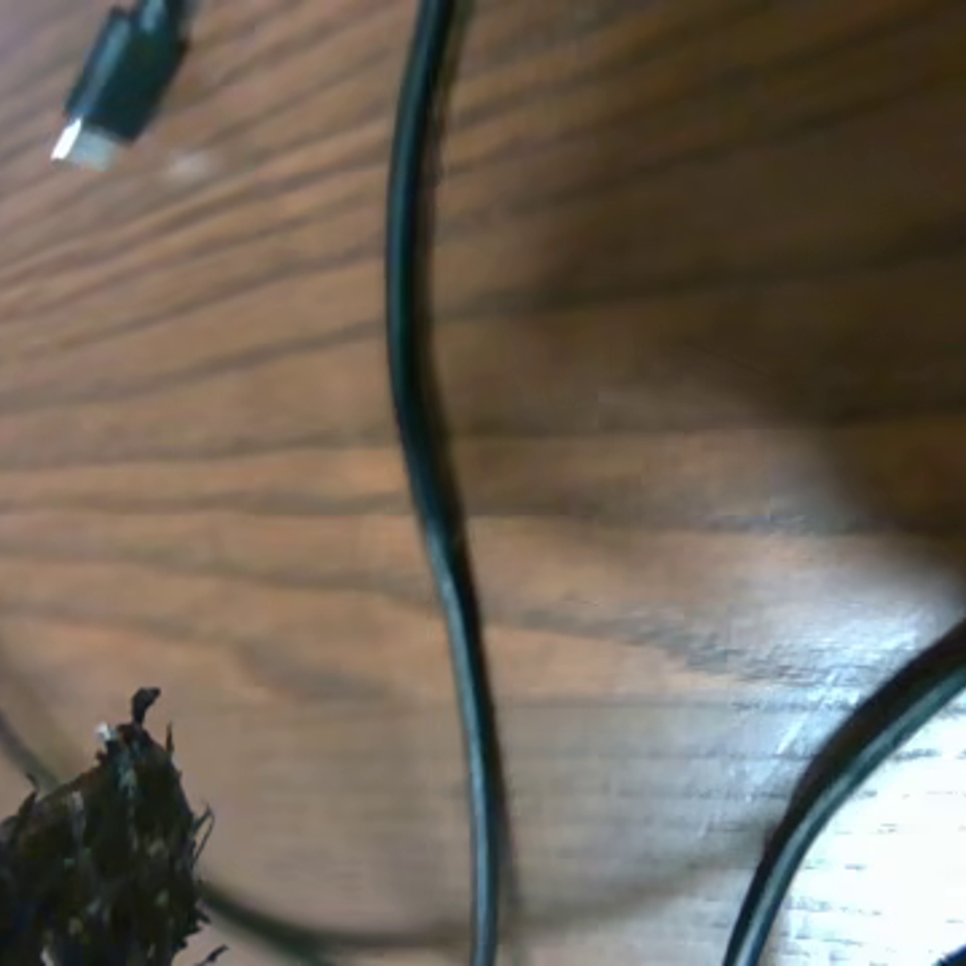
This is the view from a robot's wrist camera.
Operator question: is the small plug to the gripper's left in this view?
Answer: yes
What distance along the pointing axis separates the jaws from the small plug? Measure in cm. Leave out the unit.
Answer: 8.8
